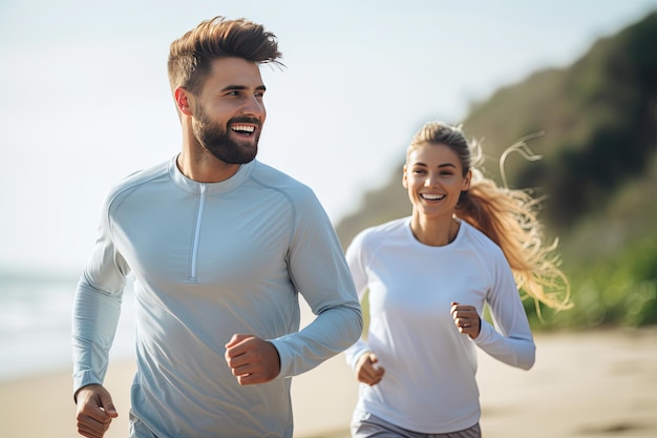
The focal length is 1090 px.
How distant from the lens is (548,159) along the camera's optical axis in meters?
20.0

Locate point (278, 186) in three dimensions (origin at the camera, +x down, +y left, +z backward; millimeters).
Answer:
(-100, 153, -3367)

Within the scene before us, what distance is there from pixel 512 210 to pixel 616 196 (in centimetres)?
1455

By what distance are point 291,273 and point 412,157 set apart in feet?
6.22

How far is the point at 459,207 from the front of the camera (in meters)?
5.67

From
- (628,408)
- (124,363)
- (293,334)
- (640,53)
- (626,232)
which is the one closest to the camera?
(293,334)

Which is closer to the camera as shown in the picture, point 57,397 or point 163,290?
point 163,290

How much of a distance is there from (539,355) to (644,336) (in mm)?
1259

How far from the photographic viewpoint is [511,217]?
226 inches

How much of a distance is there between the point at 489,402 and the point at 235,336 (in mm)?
6235

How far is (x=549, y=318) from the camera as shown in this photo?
41.1 feet

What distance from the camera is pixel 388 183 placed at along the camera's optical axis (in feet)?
87.0

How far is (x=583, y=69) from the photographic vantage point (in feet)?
75.0

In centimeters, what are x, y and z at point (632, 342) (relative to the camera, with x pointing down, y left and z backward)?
(124, -305, -1099)

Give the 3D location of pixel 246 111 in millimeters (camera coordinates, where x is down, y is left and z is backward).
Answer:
(-326, 251, -3336)

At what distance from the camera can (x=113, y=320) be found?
144 inches

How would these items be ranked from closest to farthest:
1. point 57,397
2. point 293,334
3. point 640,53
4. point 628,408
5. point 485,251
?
point 293,334
point 485,251
point 628,408
point 57,397
point 640,53

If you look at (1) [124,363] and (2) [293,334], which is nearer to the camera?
(2) [293,334]

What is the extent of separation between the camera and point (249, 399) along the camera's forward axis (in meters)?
3.28

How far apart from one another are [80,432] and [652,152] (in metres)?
18.7

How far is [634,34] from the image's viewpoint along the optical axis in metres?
22.3

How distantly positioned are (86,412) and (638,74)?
19811mm

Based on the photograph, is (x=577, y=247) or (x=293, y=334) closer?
(x=293, y=334)
